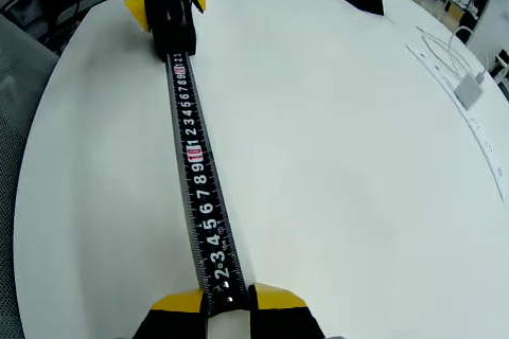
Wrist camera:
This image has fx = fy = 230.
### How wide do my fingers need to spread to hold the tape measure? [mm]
24 mm.

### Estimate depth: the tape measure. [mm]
123 mm.

